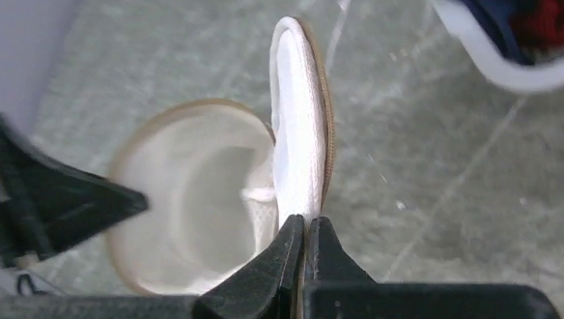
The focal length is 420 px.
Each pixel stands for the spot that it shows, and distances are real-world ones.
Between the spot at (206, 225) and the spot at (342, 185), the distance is 129 mm.
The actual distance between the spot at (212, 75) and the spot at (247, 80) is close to 56 mm.
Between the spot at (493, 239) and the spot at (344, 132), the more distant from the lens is the spot at (344, 132).
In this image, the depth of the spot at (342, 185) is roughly 394 mm.
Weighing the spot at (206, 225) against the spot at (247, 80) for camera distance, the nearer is the spot at (206, 225).
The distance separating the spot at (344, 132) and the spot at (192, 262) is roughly 183 mm.
